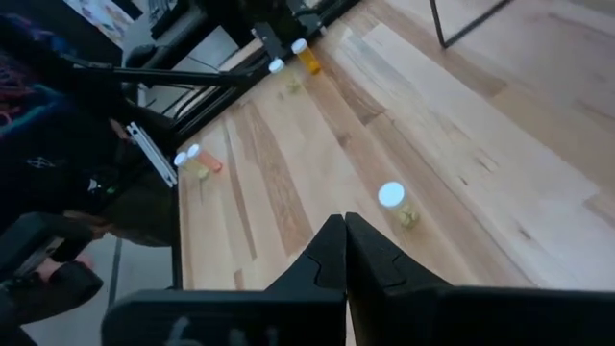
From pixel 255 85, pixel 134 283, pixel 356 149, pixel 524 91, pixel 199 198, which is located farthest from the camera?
pixel 134 283

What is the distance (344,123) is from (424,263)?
0.784 feet

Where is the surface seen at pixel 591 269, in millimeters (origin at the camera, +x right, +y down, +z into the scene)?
(224, 76, 246)

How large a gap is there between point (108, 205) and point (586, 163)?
83.0cm

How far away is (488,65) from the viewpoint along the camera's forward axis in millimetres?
389

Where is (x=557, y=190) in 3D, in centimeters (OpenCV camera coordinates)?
(22.7, 1.5, 28.4)

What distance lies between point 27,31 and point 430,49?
0.627 metres

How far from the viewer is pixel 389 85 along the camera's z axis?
0.462 meters

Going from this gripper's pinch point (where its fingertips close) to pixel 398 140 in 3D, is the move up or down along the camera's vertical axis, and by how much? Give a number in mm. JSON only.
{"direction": "up", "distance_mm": 62}

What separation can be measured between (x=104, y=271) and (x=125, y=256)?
8.99 inches

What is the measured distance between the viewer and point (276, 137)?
54.1 centimetres

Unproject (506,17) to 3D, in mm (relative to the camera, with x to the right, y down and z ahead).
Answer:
(261, -209, 411)

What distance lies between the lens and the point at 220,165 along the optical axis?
0.582m

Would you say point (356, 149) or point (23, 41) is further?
point (23, 41)

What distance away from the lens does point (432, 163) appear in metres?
0.362

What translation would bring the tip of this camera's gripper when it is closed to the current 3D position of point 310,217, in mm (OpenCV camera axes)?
(-11, 39, 308)

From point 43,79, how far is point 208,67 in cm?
43.4

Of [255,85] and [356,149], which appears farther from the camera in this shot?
[255,85]

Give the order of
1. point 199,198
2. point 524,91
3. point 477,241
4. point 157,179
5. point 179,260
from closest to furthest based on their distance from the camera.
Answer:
1. point 477,241
2. point 524,91
3. point 179,260
4. point 199,198
5. point 157,179

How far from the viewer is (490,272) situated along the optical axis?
0.280 metres

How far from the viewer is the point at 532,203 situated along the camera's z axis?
289 millimetres

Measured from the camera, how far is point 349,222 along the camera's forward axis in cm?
9.5

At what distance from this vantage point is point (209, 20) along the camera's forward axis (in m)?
0.916

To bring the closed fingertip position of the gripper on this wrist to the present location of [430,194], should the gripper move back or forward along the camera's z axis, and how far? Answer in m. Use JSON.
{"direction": "forward", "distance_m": 0.236}

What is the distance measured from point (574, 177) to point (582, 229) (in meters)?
0.050

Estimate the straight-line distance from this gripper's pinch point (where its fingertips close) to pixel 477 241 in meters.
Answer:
0.245

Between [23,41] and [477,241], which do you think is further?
[23,41]
